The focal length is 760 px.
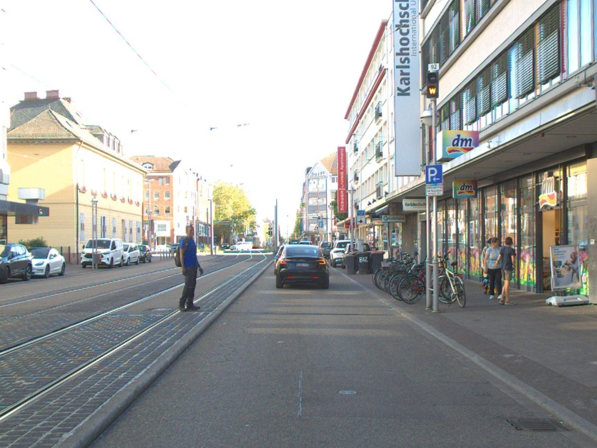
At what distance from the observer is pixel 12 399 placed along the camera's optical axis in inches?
294

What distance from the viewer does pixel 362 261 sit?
37683mm

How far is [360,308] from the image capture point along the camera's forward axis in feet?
60.8

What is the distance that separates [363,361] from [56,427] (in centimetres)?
495

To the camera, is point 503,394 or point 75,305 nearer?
point 503,394

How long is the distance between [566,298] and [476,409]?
10.4 metres

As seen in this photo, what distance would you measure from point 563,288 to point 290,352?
38.9 ft

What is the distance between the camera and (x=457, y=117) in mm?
30084

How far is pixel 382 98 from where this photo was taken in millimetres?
56039

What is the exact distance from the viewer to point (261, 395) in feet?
25.8

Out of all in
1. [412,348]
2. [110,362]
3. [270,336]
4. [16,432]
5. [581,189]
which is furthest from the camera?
[581,189]

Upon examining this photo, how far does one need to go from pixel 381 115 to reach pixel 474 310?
131ft

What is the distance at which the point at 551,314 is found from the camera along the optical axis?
15.4 m

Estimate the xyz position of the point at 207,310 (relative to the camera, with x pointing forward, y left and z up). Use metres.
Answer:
(17.30, 2.07, -1.86)

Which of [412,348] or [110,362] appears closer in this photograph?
[110,362]

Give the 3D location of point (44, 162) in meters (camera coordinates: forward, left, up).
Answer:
(57.47, 18.98, 4.32)

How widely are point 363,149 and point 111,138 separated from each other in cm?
2422

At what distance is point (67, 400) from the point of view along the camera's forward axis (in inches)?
287

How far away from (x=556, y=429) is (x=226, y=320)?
9.69 m

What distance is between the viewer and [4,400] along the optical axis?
288 inches

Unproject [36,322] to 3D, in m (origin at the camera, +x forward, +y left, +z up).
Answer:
(15.12, 5.18, -1.85)

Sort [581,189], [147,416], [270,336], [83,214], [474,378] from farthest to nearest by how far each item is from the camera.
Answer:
1. [83,214]
2. [581,189]
3. [270,336]
4. [474,378]
5. [147,416]

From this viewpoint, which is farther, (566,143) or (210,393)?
(566,143)
